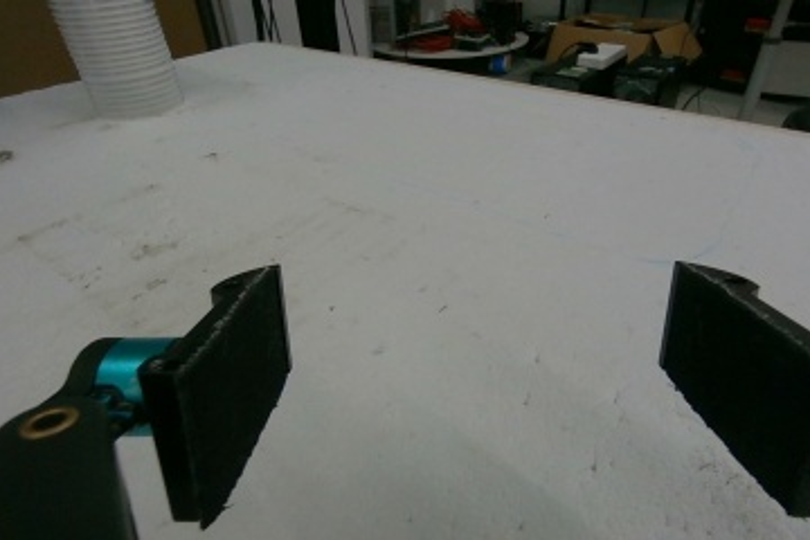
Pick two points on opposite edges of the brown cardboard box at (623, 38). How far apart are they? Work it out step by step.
Real span ~ 46.2 cm
Edge pixels: (552, 38), (694, 38)
Span in pixels = 694 - 552 = 142 px
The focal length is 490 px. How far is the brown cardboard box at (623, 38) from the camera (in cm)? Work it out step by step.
Distance = focal length * real span / span in pixels = 490 * 46.2 / 142 = 159.4 cm
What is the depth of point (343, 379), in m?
0.163
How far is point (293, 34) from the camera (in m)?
1.446
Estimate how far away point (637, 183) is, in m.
0.266
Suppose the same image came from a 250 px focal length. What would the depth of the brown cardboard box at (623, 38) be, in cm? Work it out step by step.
Distance = focal length * real span / span in pixels = 250 * 46.2 / 142 = 81.3 cm
